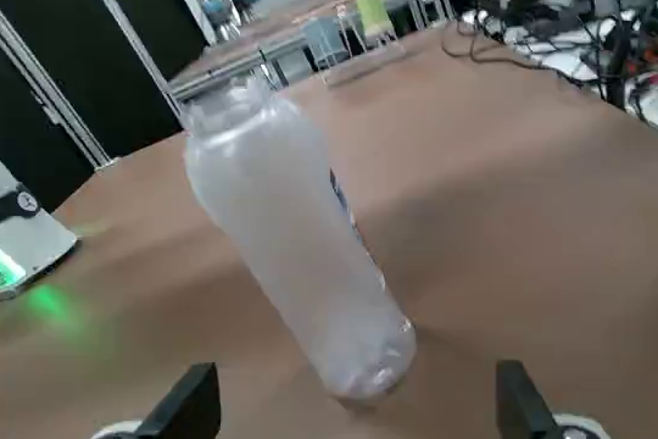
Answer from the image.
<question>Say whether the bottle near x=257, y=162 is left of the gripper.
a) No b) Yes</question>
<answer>b</answer>
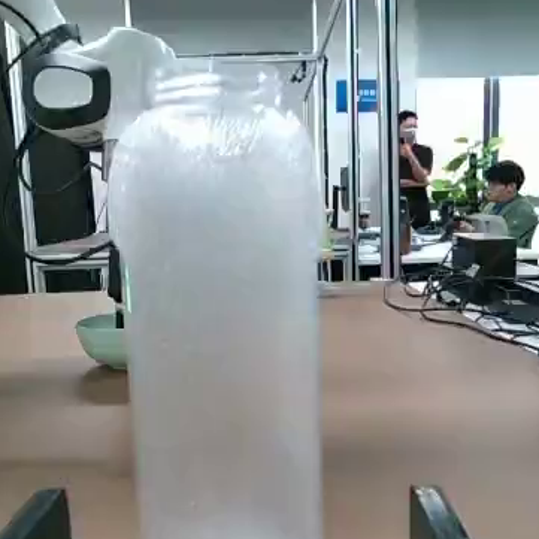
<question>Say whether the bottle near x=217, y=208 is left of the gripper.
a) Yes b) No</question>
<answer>a</answer>
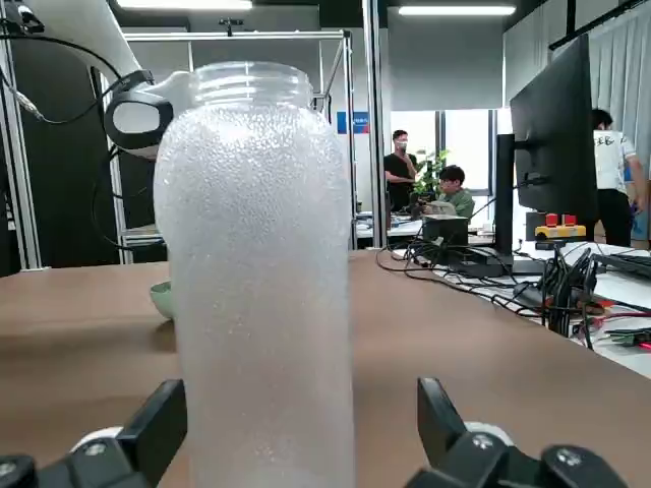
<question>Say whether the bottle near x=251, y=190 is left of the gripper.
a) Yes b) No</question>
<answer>a</answer>
